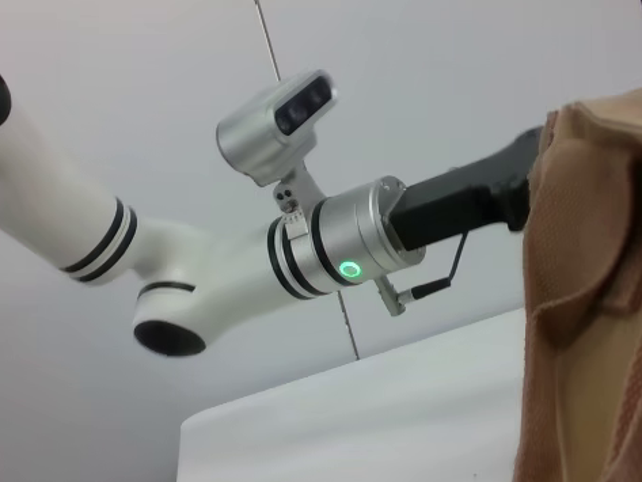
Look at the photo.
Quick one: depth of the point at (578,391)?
approx. 34.4 cm
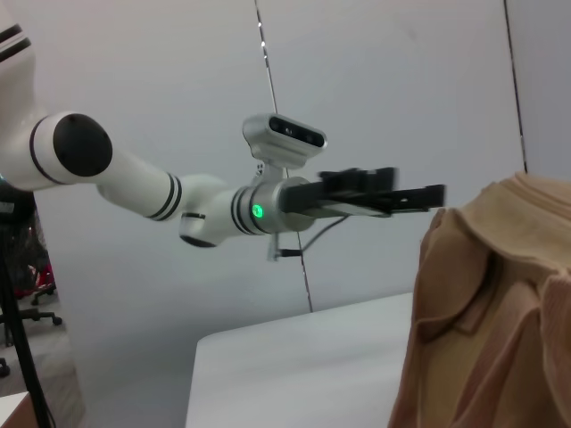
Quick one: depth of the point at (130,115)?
approx. 83.2 cm
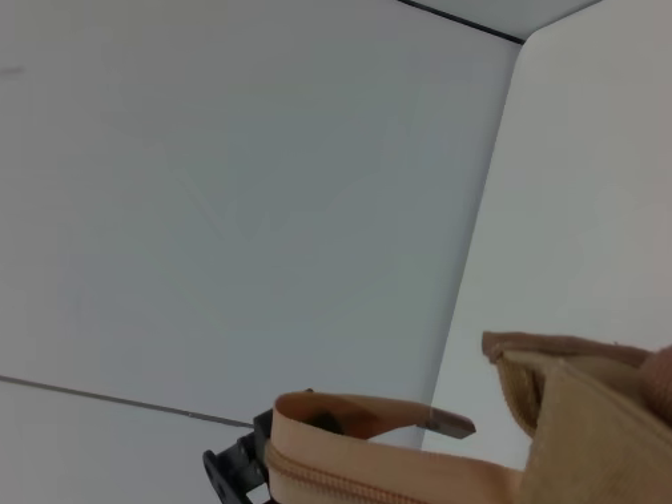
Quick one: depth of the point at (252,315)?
approx. 69.5 cm
